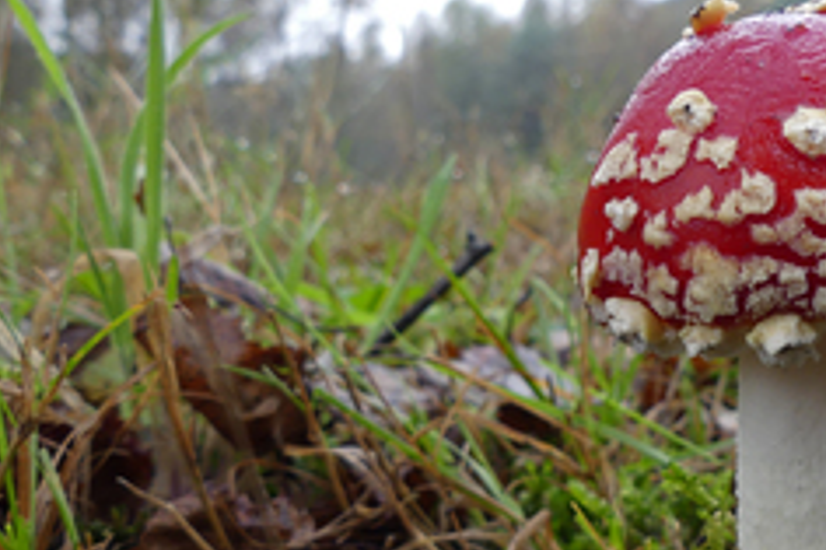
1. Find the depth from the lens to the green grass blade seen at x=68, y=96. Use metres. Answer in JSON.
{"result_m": 0.23}
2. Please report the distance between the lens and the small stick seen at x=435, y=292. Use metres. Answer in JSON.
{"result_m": 0.29}
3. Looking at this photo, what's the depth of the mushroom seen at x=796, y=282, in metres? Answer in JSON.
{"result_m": 0.16}
